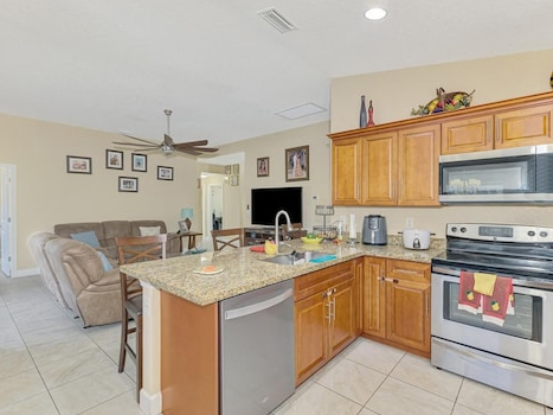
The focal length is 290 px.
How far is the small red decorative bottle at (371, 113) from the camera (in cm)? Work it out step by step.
Opposite edges: (369, 100), (371, 126)
True size: about 29.1 cm
Apparent size = sqrt((371 - 369)^2 + (126 - 100)^2) = 26 px
Distance = focal length * true size / apparent size = 290 * 29.1 / 26 = 324.6 cm
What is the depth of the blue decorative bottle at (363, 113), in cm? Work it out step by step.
Opposite edges: (363, 94), (363, 127)
True size: about 36.7 cm
Apparent size = 127 - 94 = 33 px
Distance = focal length * true size / apparent size = 290 * 36.7 / 33 = 322.5 cm
